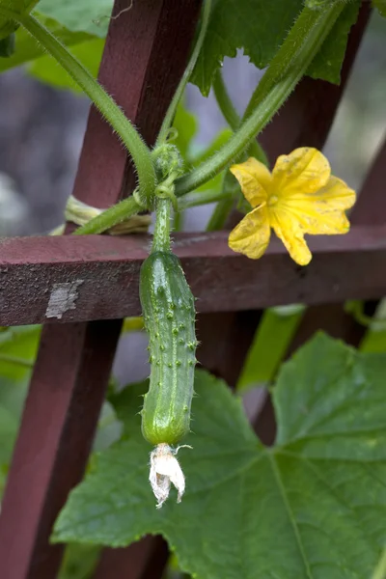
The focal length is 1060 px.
The dried white flower on cucumber tip @ (166, 473) from the yellow cucumber flower @ (289, 204), distance?
5 inches
Can you estimate how long the hanging green cucumber @ (166, 355) is?
4 inches
Looking at this photo, what's the depth of the flower petal @ (322, 208)?
15 inches
Verify: width of the yellow cucumber flower @ (289, 204) > 0.8 inches? Answer yes or no.
Yes
